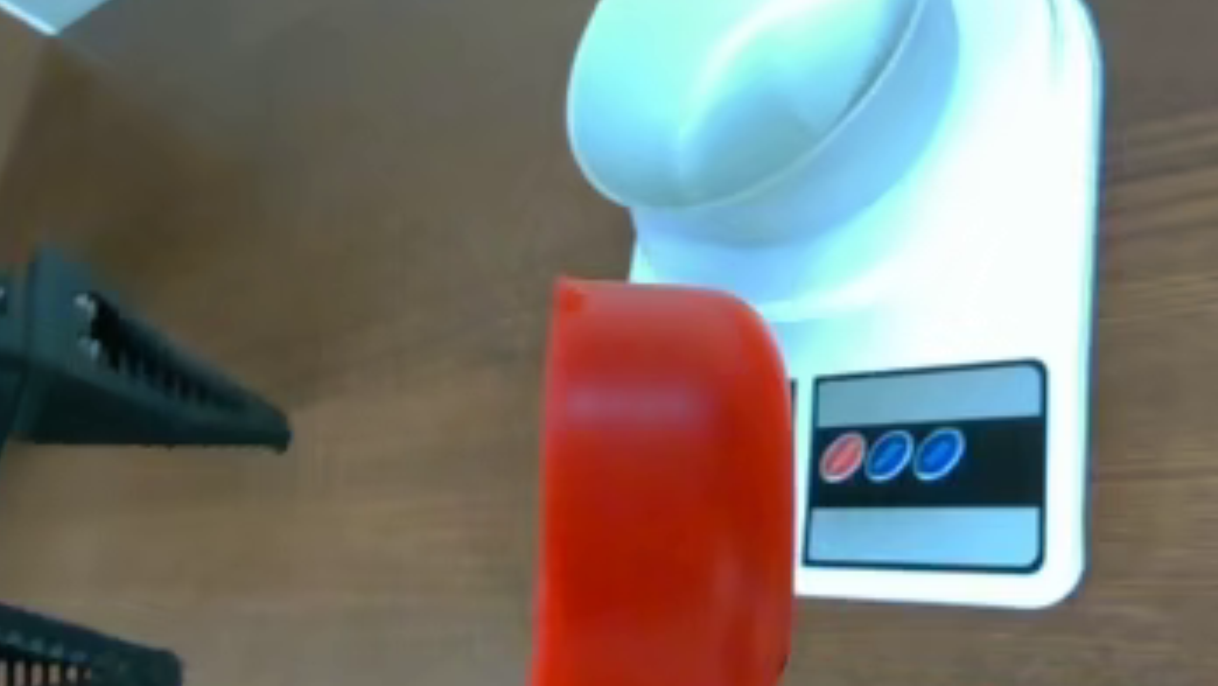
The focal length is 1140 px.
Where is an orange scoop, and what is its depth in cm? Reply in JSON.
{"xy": [663, 551], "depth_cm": 9.4}
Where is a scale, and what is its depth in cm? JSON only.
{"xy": [929, 299], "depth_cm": 32.0}
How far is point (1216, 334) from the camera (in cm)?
28.9
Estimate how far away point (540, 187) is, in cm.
49.0
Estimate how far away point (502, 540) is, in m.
0.429
